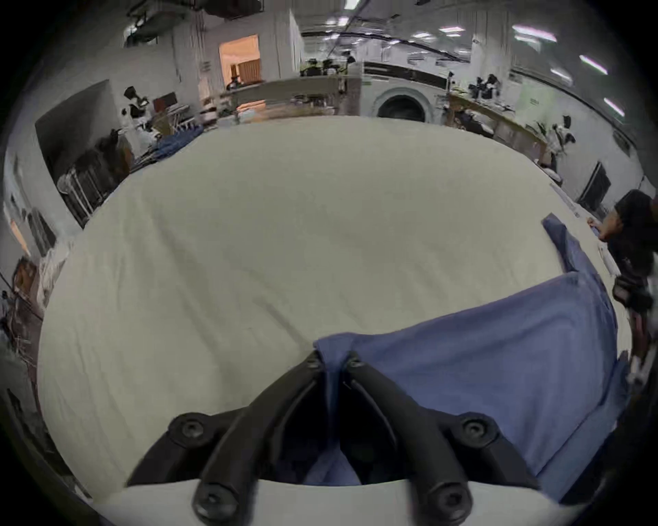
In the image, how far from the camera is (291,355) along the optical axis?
13.2cm

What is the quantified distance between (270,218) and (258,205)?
0.037m

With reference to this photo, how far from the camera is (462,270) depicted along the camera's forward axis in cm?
17.5

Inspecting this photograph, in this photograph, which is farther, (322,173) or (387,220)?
(322,173)

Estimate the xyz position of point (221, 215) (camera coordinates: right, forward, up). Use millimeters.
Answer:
(-143, 228, 63)

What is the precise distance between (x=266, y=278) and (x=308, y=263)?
4.1 centimetres

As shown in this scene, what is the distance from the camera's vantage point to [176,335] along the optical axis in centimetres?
13.4

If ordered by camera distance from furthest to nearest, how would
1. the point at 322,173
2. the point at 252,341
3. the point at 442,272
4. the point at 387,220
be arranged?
the point at 322,173 → the point at 387,220 → the point at 442,272 → the point at 252,341

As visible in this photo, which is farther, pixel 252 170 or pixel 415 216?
pixel 252 170

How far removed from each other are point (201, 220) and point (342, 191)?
7.75 inches

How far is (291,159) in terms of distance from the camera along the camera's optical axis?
32.6 cm

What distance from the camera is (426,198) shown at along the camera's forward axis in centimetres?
25.2

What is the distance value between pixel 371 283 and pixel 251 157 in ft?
1.173

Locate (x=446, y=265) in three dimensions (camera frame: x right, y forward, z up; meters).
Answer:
(0.120, 0.179, -0.002)

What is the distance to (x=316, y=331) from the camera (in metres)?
0.142

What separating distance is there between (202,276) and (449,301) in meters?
0.241

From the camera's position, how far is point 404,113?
3.209 feet

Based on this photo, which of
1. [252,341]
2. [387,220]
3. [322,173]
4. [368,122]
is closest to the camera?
[252,341]

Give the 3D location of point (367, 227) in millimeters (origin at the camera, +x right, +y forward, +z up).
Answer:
(42, 211, 40)

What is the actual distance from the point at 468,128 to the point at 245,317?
4.700 m

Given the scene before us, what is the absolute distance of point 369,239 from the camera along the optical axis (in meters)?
0.200

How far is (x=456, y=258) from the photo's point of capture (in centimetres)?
18.5
